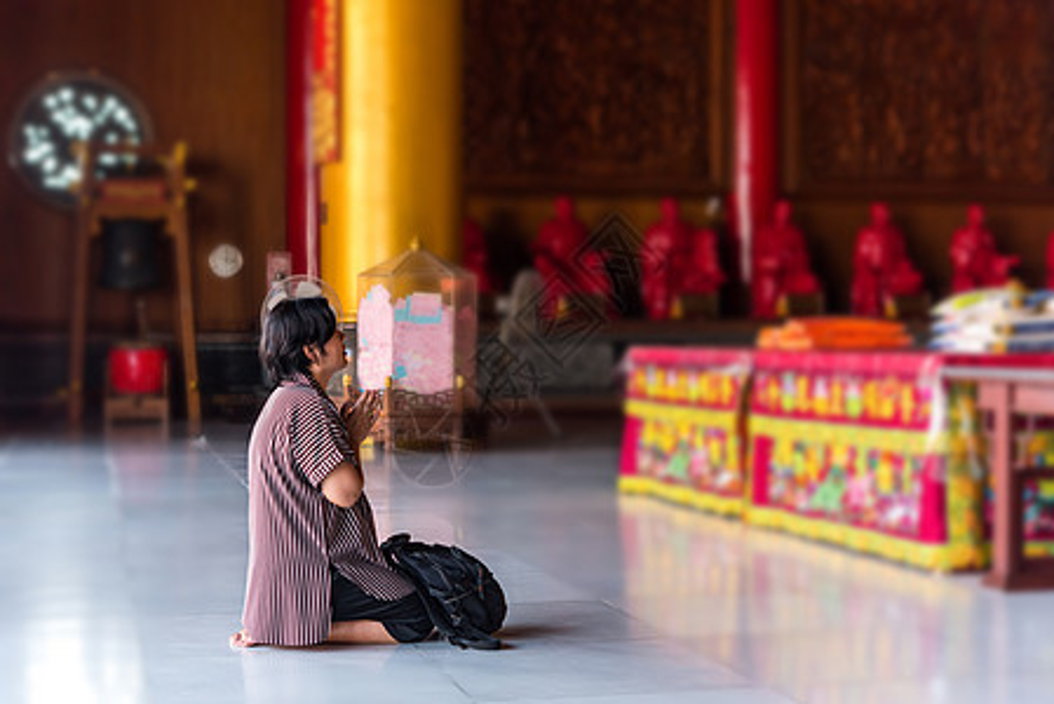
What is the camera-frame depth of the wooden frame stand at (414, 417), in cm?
465.3
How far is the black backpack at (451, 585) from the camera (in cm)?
468.6
